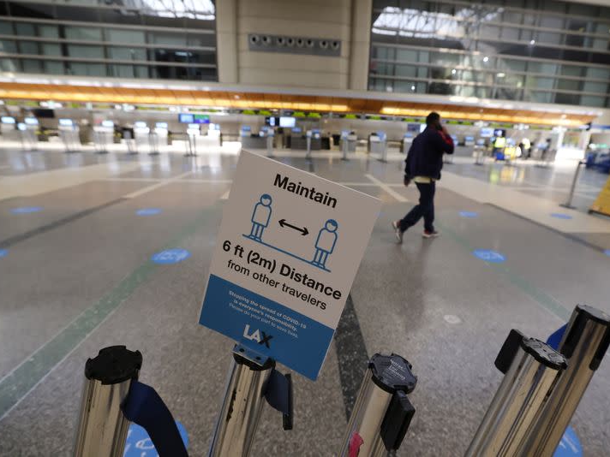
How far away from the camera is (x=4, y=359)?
6.08 ft

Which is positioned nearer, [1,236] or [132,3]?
[1,236]

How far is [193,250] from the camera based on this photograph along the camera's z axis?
342 cm

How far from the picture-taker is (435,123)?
3450 mm

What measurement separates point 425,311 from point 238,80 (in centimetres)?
1963

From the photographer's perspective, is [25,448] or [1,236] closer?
[25,448]

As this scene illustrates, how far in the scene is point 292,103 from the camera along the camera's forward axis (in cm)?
1960

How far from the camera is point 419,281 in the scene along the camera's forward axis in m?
2.85

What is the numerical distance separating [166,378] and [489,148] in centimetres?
2019

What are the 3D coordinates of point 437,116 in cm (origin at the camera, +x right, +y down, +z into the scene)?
(145, -122, 345)

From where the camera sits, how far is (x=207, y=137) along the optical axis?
17.1 meters

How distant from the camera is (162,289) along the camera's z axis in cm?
262

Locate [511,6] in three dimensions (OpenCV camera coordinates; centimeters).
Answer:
(1336, -1437, 2027)

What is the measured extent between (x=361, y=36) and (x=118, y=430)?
2203cm

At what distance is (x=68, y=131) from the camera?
1534cm

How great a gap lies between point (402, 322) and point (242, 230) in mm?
1857

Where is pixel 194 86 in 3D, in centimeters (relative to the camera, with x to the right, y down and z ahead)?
(-614, -796, 1839)

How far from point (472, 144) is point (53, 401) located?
2026 cm

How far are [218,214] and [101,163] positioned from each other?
7565mm

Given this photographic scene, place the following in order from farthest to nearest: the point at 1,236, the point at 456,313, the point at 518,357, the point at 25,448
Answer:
the point at 1,236 > the point at 456,313 > the point at 25,448 > the point at 518,357

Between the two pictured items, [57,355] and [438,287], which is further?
[438,287]

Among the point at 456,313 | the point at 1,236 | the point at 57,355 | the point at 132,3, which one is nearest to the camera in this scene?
the point at 57,355

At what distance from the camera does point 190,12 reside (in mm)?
19210
